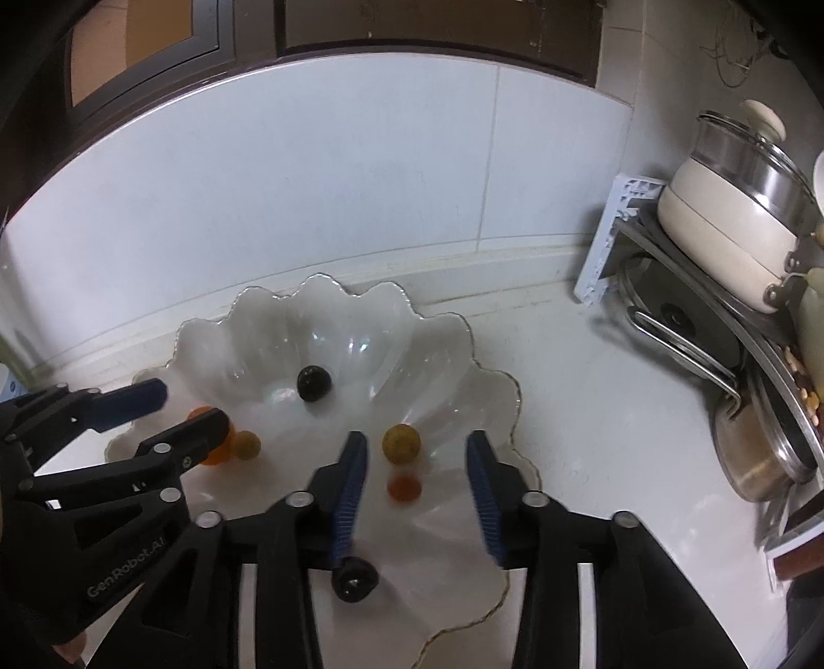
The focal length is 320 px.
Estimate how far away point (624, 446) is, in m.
0.228
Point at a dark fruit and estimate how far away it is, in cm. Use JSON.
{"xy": [314, 384], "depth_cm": 23.6}
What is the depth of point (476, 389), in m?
0.203
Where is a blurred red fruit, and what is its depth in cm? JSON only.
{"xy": [405, 488], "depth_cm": 19.9}
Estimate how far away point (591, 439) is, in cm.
23.5
